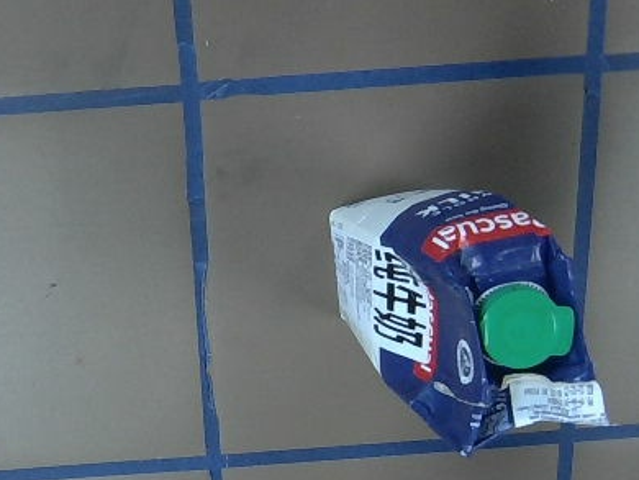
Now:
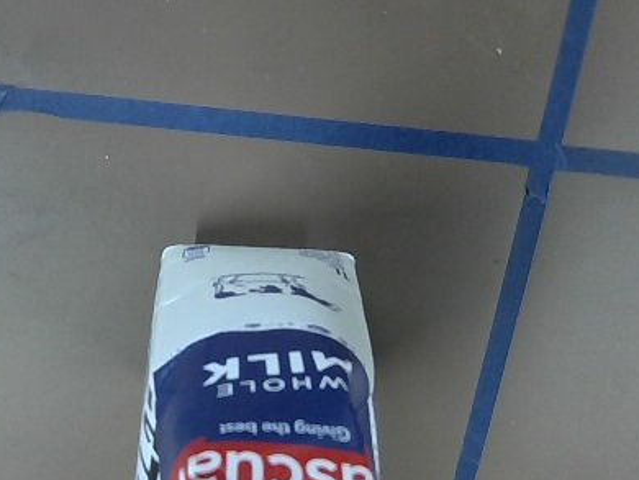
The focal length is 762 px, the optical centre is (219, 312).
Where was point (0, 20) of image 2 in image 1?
[220, 36]
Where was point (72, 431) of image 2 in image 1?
[290, 323]
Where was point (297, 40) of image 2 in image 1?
[416, 15]
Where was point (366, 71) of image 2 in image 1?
[465, 28]
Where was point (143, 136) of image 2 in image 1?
[321, 98]
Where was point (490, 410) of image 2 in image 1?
[587, 254]
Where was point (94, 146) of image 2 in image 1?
[288, 111]
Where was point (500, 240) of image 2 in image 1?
[573, 128]
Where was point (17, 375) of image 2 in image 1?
[247, 287]
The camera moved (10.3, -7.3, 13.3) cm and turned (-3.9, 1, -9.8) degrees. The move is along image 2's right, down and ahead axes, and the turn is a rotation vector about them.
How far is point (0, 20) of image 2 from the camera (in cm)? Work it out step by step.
Same point in image 1: (220, 36)
Lens distortion: small
Corrected for the turn = (220, 36) rotated by (3.9, -1, 9.8) degrees = (259, -21)
Shift in x = 259 - 0 = 259 px
Pixels from centre = 259 - 219 = 40 px
Depth = (focal length * move right - pixels from centre * move ahead) / shift = (762 * 10.3 - 40 * 13.3) / 259 = (7848.6 - 532) / 259 = 7316.6 / 259 = 28.2 cm
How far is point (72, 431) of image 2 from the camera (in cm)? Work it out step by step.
Same point in image 1: (290, 323)
Lens distortion: small
Corrected for the turn = (290, 323) rotated by (3.9, -1, 9.8) degrees = (278, 282)
Shift in x = 278 - 72 = 206 px
Pixels from centre = 278 - 219 = 59 px
Depth = (focal length * move right - pixels from centre * move ahead) / shift = (762 * 10.3 - 59 * 13.3) / 206 = (7848.6 - 784.7) / 206 = 7063.9 / 206 = 34.3 cm
